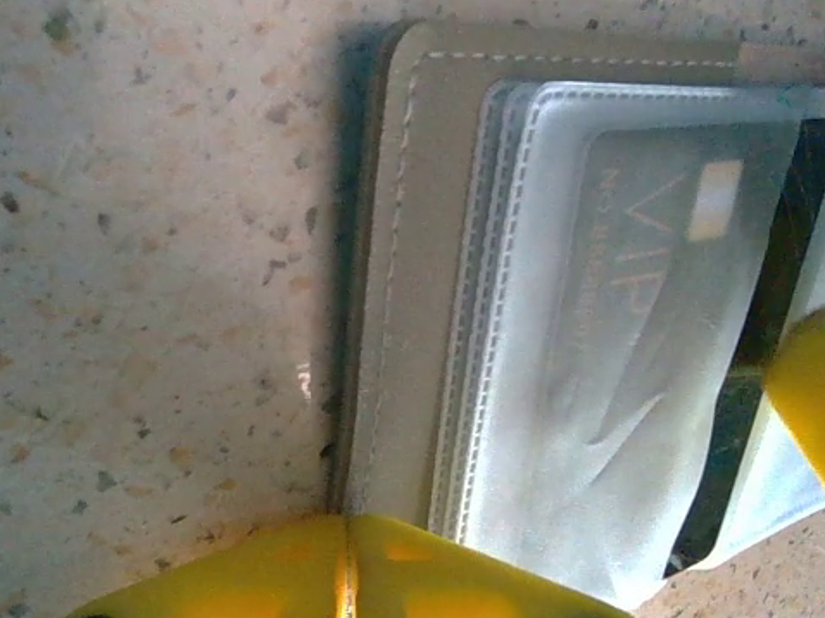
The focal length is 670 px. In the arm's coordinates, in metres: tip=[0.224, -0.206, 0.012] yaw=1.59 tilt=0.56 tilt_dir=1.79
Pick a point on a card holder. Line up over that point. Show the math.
Card holder: at (416, 233)
Going straight down, the gripper lands at: (334, 532)
Gap right in the picture ≈ 0.009 m
Gap up in the picture ≈ 0.044 m
Picture right, in the arm's axes = (cos(yaw), sin(yaw)) = (cos(1.59), sin(1.59)) = (-0.019, 1.000)
Picture up, in the arm's axes = (-sin(yaw), cos(yaw)) = (-1.000, -0.019)
Move = gap right · picture right + gap up · picture up = 0.009 · (-0.019, 1.000) + 0.044 · (-1.000, -0.019) = (-0.044, 0.008) m
New position = tip + move = (0.224, -0.206) + (-0.044, 0.008) = (0.180, -0.198) m
Length of the move = √((-0.044)² + 0.008²) = 0.045 m
Lined up to begin with (within 0.02 m)? 0.045 ≥ 0.02, so no
